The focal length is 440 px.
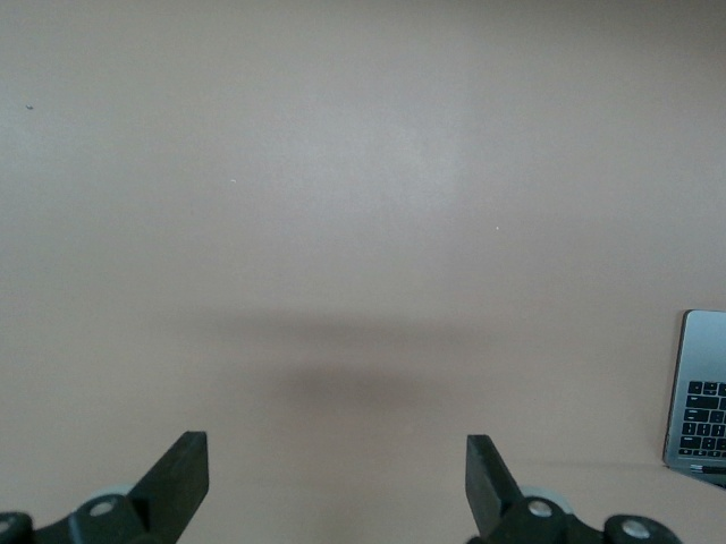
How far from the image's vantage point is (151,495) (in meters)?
0.11

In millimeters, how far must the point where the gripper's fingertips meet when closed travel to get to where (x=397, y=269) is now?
394

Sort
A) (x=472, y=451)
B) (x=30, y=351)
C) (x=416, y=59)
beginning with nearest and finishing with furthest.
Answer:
(x=472, y=451) → (x=416, y=59) → (x=30, y=351)

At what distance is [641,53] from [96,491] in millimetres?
884

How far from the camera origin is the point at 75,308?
21.81 inches

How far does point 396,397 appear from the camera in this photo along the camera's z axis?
0.57 meters

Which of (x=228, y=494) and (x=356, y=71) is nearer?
(x=356, y=71)

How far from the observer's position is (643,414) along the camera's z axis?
56.8 centimetres

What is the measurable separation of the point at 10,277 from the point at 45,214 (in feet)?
0.30

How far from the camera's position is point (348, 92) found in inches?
20.72

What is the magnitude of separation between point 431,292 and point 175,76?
40.7 cm

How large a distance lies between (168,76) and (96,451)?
0.49 m

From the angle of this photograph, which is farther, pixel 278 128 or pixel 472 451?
pixel 278 128

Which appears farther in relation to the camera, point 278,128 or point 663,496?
point 663,496

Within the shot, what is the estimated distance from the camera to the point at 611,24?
51.8cm

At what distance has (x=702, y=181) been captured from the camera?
53.8 centimetres

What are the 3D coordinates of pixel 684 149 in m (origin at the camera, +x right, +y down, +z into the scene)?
(0.390, -0.157, 0.533)

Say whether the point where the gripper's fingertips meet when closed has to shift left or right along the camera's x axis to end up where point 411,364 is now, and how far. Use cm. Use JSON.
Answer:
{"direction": "right", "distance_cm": 6.7}

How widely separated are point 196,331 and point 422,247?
304 mm

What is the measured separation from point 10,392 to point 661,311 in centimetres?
84.4

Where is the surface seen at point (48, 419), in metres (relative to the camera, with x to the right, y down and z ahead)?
(-0.416, 0.187, 0.569)

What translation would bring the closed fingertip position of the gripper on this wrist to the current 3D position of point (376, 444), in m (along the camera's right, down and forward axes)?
(0.023, 0.157, 0.408)

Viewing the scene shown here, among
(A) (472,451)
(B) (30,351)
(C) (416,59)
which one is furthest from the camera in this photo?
(B) (30,351)

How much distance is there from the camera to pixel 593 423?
0.57m

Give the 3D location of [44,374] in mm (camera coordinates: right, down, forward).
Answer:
(-416, 126, 563)

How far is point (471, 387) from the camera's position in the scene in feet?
1.85

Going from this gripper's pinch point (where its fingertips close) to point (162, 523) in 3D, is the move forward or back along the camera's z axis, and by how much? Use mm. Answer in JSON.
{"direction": "back", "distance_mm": 47}
